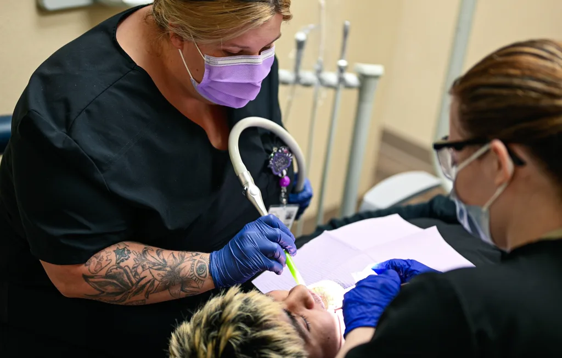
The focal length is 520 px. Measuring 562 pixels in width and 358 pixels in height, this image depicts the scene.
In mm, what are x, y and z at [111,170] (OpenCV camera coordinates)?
(-372, -19, 1142)

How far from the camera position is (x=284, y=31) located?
2.23 meters

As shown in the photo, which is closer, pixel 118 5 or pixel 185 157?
pixel 185 157

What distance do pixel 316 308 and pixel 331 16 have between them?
1.38 m

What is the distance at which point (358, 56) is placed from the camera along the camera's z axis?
2721 millimetres

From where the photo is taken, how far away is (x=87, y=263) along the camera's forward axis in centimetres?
115

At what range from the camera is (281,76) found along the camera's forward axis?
1.79 m

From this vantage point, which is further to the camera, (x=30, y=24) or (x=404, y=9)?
(x=404, y=9)

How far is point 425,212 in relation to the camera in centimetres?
178

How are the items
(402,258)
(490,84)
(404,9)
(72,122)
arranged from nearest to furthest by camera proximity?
(490,84) → (72,122) → (402,258) → (404,9)

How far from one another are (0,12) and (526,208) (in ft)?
4.63

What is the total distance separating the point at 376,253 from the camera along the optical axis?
5.05 ft

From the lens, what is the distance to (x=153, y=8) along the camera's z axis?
1.24 m

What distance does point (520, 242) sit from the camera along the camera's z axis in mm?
868

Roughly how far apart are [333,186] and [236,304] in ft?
7.03

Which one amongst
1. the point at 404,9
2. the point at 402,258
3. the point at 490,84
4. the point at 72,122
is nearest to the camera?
the point at 490,84

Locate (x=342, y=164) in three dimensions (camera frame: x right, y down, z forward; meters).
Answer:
(0.37, -0.08, 3.12)

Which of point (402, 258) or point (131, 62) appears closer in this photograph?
point (131, 62)

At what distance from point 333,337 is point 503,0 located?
2.66m

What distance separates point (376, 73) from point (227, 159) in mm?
751

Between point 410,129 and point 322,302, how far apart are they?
113 inches

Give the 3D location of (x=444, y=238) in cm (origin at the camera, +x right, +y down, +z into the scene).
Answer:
(52, 19, 164)

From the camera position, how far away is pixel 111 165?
1.14 meters
